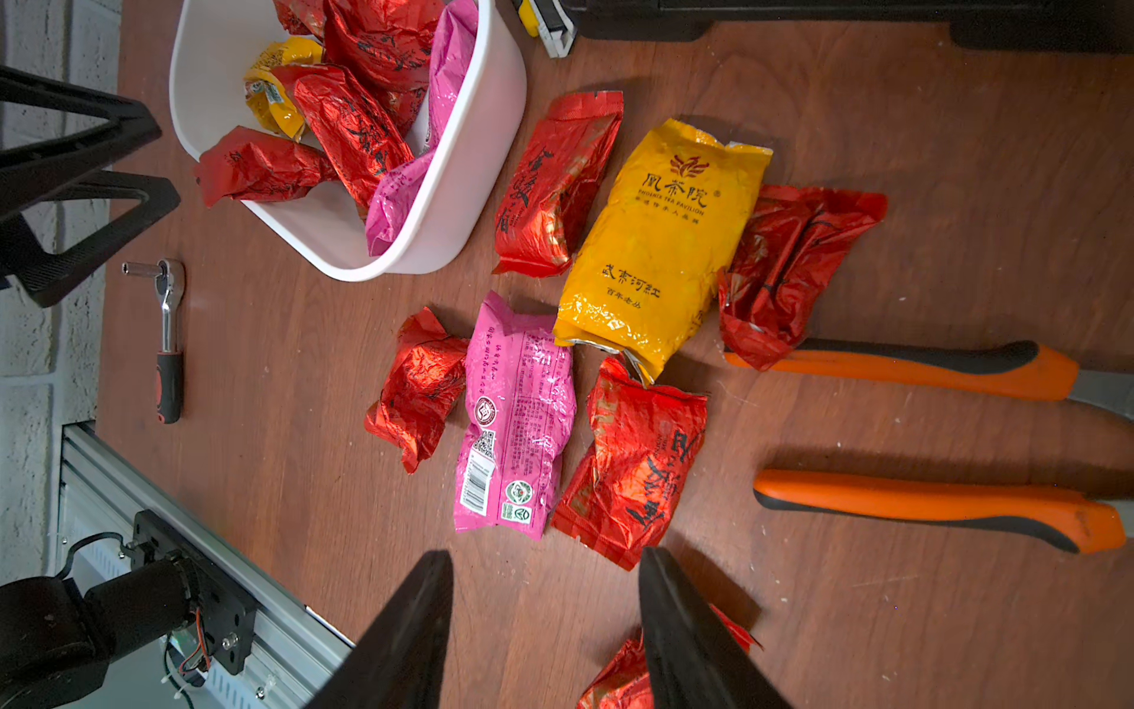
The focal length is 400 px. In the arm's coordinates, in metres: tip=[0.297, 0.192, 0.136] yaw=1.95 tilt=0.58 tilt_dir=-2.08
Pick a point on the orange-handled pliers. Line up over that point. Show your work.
Orange-handled pliers: pixel (909, 368)
Where the gripper would land: (631, 462)
Gap right in the picture ≈ 0.103 m
Gap up in the picture ≈ 0.043 m
Picture right, in the arm's axes = (cos(yaw), sin(yaw)) = (cos(1.95), sin(1.95)) = (-0.370, 0.929)
Picture up, in the arm's axes = (-sin(yaw), cos(yaw)) = (-0.929, -0.370)
Move = gap right × picture right + gap up × picture up = 0.103 × (-0.370, 0.929) + 0.043 × (-0.929, -0.370) = (-0.078, 0.080) m
Target = tip + move = (0.297, 0.192) + (-0.078, 0.080) = (0.219, 0.272) m
Length of the move = √((-0.078)² + 0.080²) = 0.112 m
Lined up before the move (within 0.02 m)? 0.112 ≥ 0.02, so no
